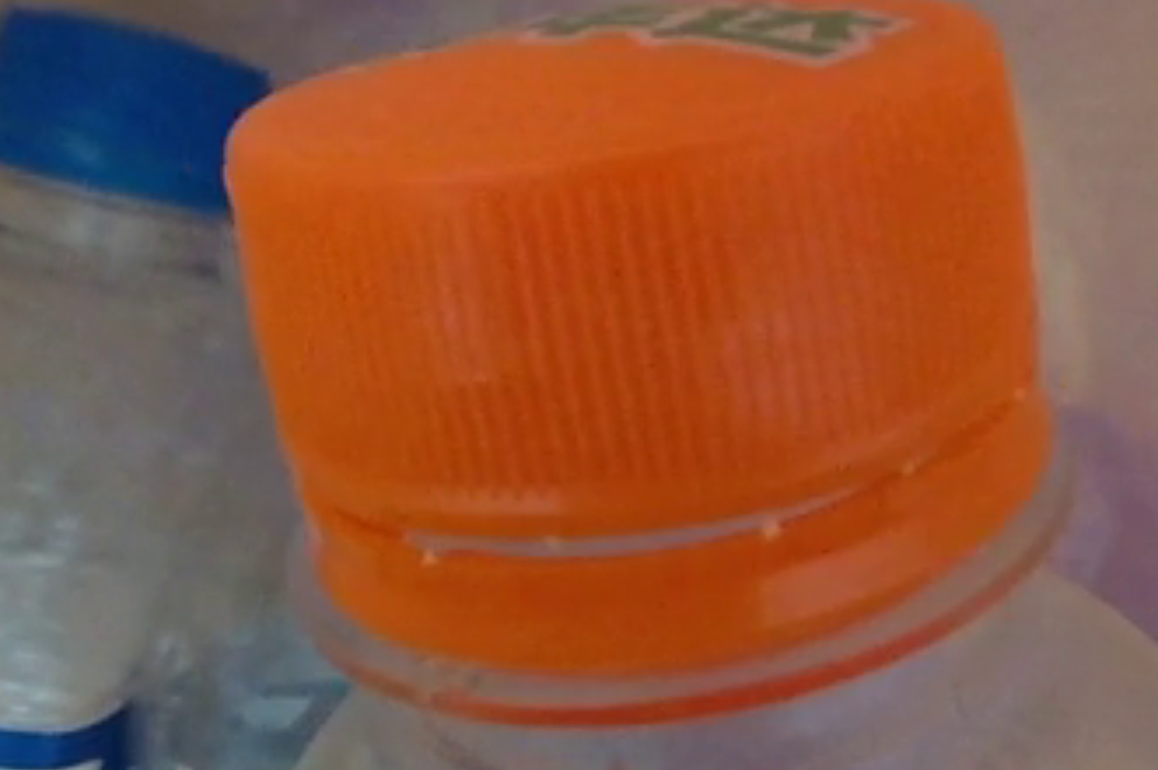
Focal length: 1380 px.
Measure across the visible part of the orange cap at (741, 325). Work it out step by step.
True size ≈ 3.9 cm
Edges: (277, 419), (1035, 267)
Size in the image = sqrt((1035 - 277)^2 + (419 - 267)^2) = 773 px
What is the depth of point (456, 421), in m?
0.062
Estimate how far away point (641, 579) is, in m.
0.064
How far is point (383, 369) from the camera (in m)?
0.062
